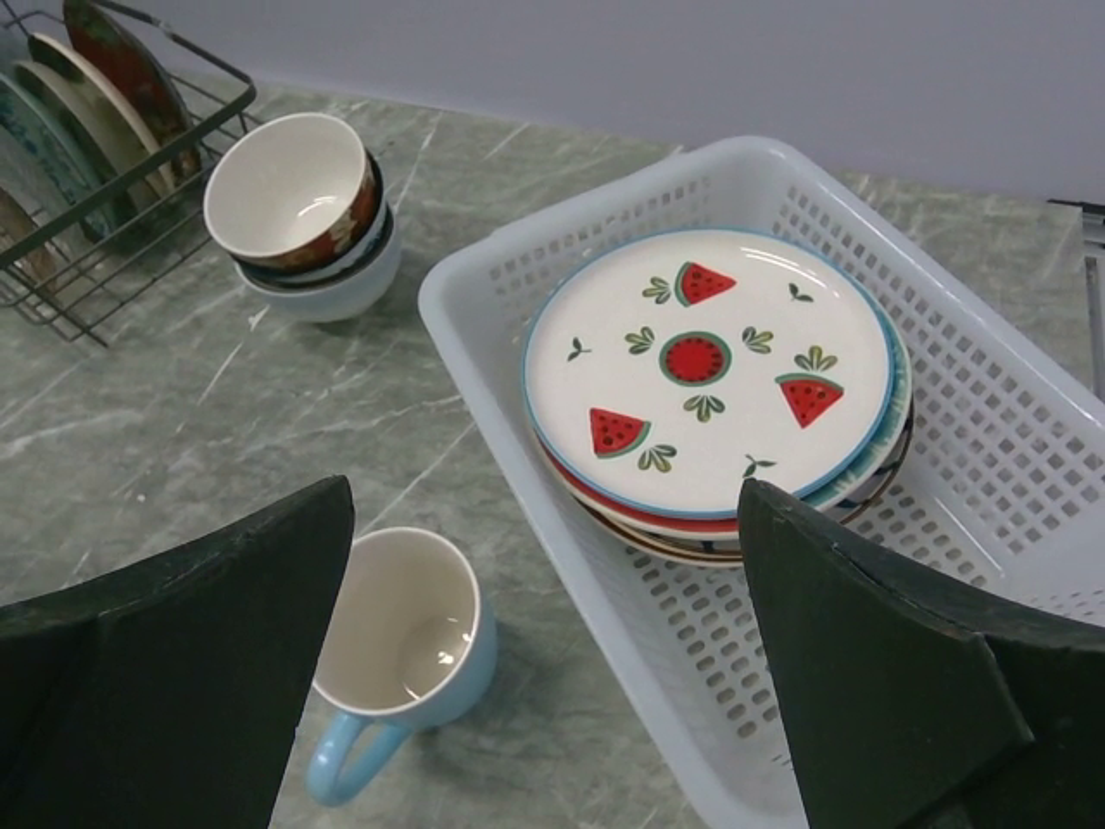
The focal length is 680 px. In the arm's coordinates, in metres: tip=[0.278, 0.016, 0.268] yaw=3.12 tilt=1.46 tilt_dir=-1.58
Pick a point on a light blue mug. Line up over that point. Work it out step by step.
Light blue mug: at (408, 655)
Going straight down, the gripper lands at: (601, 711)
Offset right in the picture ≈ -0.107 m
Offset up in the picture ≈ 0.027 m
Picture right, in the arm's axes = (cos(yaw), sin(yaw)) = (cos(3.12), sin(3.12)) = (-1.000, 0.022)
Picture up, in the arm's axes = (-sin(yaw), cos(yaw)) = (-0.022, -1.000)
Move = offset right × picture right + offset up × picture up = -0.107 × (-1.000, 0.022) + 0.027 × (-0.022, -1.000) = (0.106, -0.029) m
Target = tip + move = (0.278, 0.016) + (0.106, -0.029) = (0.384, -0.013) m
Length of the move = √(0.106² + (-0.029)²) = 0.110 m
Lined up already (within 0.02 m)? 0.110 ≥ 0.02, so no
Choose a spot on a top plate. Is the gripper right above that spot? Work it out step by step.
Top plate: at (703, 361)
Going straight down, the gripper lands at: (601, 711)
Offset right in the picture ≈ 0.067 m
Offset up in the picture ≈ 0.176 m
Picture right, in the arm's axes = (cos(yaw), sin(yaw)) = (cos(3.12), sin(3.12)) = (-1.000, 0.022)
Picture up, in the arm's axes = (-sin(yaw), cos(yaw)) = (-0.022, -1.000)
Move = offset right × picture right + offset up × picture up = 0.067 × (-1.000, 0.022) + 0.176 × (-0.022, -1.000) = (-0.071, -0.175) m
Target = tip + move = (0.278, 0.016) + (-0.071, -0.175) = (0.207, -0.159) m
Length of the move = √((-0.071)² + (-0.175)²) = 0.189 m
Lined up (within 0.02 m)? 0.189 ≥ 0.02, so no
